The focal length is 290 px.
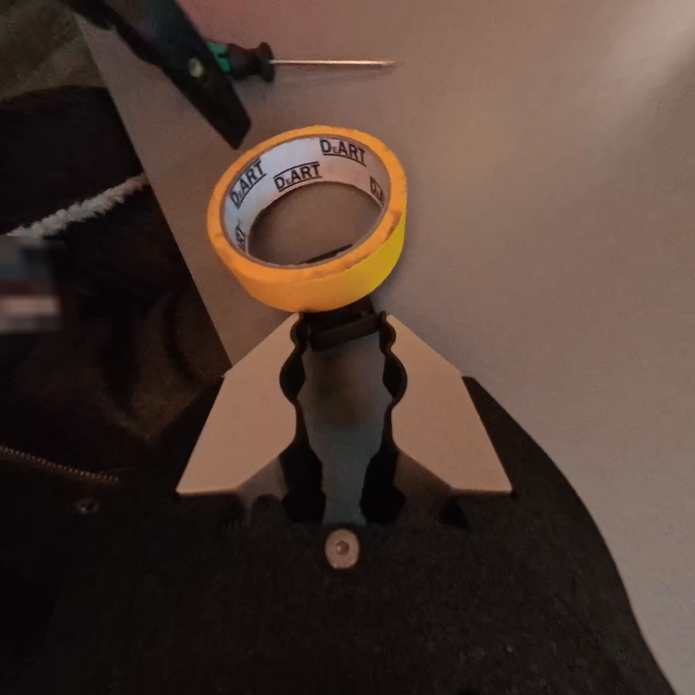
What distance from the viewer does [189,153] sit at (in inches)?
7.66

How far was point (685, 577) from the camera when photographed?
0.12 meters

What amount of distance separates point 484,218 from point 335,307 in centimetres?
9.4

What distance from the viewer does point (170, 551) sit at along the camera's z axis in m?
0.05

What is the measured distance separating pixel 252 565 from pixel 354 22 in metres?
0.28

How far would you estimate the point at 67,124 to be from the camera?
8.93 inches

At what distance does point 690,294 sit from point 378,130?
175 millimetres

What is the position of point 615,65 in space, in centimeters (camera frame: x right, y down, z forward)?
(14.0, -14.7, 15.2)

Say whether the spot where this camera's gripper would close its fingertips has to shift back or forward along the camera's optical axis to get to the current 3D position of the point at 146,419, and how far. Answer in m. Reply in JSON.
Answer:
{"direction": "forward", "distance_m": 0.019}

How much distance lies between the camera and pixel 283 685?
37 millimetres

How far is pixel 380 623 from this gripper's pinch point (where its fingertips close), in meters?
0.12

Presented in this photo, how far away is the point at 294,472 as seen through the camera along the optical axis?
7.3 cm

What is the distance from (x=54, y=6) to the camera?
4.558ft

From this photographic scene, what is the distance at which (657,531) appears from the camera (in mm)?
120

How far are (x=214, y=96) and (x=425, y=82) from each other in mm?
126

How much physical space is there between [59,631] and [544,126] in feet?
0.80

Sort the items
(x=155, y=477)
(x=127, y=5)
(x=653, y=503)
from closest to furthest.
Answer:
(x=155, y=477) → (x=127, y=5) → (x=653, y=503)

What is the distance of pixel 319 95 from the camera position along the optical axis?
0.18 m

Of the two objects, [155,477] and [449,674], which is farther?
[155,477]

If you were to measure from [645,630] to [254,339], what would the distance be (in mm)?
214

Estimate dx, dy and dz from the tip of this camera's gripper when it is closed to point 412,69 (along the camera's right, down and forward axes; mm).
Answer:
(39, -150, 21)

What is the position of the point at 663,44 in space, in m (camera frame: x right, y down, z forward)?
(0.161, -0.155, 0.149)

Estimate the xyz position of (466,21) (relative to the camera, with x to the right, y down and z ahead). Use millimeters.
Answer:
(70, -192, 172)

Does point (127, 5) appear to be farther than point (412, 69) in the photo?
No

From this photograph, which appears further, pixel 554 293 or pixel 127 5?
pixel 554 293

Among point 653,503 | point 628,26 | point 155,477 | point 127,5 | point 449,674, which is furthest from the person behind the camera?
point 628,26

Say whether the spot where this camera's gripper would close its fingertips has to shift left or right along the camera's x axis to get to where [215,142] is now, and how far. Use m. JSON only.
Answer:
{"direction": "left", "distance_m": 0.086}
